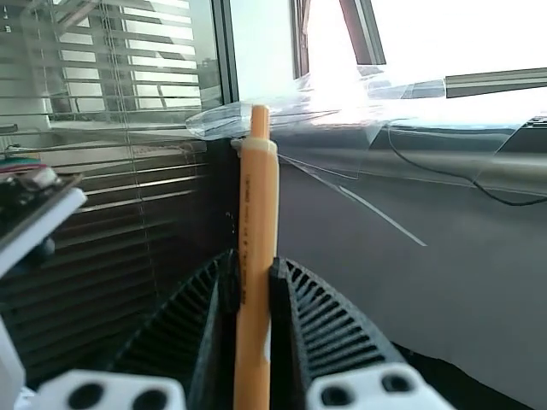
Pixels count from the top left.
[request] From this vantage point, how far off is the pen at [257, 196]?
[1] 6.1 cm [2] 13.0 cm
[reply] 2
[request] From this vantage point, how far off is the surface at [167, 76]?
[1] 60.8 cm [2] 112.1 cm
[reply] 1
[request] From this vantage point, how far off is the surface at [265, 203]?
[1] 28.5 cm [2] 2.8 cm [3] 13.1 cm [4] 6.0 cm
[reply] 3
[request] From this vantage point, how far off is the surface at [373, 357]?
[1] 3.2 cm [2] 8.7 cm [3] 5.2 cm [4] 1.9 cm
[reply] 2
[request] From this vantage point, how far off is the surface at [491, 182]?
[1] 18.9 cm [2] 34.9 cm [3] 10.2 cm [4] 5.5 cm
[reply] 2
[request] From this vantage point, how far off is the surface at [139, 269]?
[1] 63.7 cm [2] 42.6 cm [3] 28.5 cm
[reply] 1
